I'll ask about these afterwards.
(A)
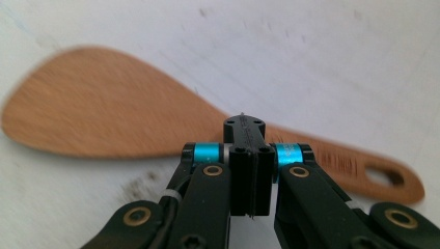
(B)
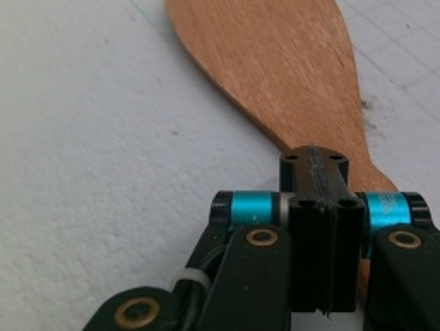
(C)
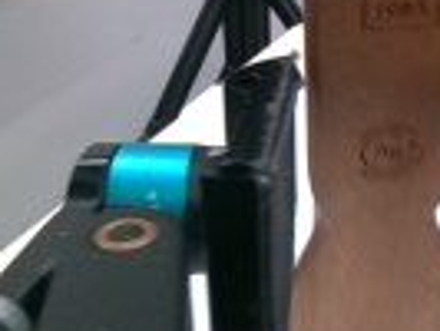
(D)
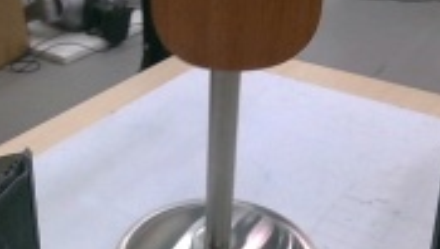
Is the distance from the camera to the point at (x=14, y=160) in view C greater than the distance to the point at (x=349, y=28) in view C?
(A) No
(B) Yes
(B)
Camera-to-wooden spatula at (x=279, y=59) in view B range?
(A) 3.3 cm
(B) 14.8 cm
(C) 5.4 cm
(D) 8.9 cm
(B)
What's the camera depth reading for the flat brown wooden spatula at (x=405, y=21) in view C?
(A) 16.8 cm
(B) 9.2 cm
(B)
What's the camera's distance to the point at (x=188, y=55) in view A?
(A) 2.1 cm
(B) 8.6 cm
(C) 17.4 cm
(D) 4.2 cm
(C)
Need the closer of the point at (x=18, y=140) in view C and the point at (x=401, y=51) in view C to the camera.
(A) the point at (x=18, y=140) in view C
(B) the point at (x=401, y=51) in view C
(B)
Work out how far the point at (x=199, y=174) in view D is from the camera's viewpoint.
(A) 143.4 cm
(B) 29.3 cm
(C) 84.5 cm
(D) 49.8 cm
(D)
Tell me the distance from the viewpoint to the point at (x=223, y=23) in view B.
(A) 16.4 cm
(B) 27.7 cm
(A)
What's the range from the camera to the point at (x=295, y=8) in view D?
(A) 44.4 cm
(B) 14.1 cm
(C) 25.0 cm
(C)
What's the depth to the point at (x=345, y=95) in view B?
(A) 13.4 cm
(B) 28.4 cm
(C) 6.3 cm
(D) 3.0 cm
(A)
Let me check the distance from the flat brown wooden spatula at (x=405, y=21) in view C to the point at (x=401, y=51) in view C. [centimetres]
0.4 cm.
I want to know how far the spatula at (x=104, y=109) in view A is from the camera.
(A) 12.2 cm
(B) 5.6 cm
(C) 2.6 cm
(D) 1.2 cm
(A)
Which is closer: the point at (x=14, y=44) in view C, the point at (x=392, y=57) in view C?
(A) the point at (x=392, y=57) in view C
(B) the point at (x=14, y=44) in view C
(A)
